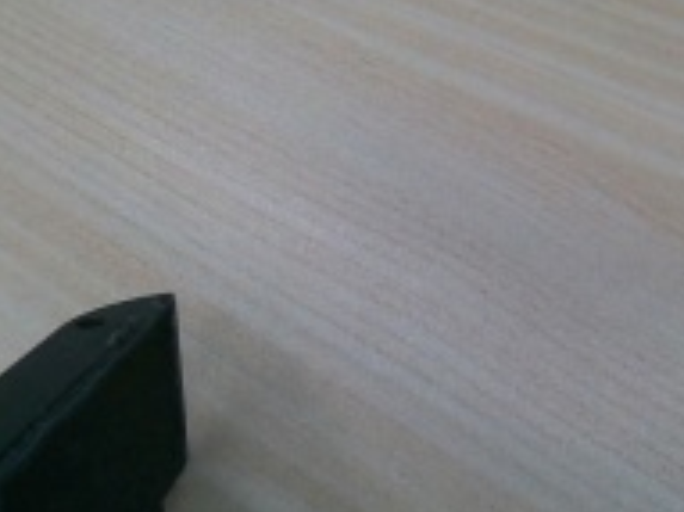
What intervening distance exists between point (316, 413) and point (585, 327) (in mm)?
39

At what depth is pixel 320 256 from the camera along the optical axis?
11.6cm

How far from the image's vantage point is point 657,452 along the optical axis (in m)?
0.096

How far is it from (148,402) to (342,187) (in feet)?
0.171

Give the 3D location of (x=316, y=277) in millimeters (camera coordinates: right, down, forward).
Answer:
(-3, 3, 115)

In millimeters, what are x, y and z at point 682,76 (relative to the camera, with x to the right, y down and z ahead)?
(58, -30, 126)

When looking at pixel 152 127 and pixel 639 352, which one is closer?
pixel 639 352

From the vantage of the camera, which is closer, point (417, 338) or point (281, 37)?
point (417, 338)

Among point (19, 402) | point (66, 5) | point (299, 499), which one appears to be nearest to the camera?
point (19, 402)

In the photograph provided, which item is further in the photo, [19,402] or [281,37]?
[281,37]

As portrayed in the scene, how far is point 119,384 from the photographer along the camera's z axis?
75 millimetres

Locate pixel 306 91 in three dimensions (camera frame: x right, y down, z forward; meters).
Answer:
(-0.005, -0.027, 0.132)

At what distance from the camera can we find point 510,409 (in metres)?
0.102

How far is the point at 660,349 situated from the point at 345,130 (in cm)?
5.9

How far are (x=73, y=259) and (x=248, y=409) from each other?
0.120 feet

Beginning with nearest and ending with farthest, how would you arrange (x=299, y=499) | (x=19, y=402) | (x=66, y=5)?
(x=19, y=402) → (x=299, y=499) → (x=66, y=5)

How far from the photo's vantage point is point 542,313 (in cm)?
10.8

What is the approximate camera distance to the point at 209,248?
4.67 inches

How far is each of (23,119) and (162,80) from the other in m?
0.023

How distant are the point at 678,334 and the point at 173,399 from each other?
6.7 centimetres

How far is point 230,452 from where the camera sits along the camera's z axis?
4.06 inches

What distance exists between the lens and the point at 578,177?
118mm

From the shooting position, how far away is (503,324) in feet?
0.354
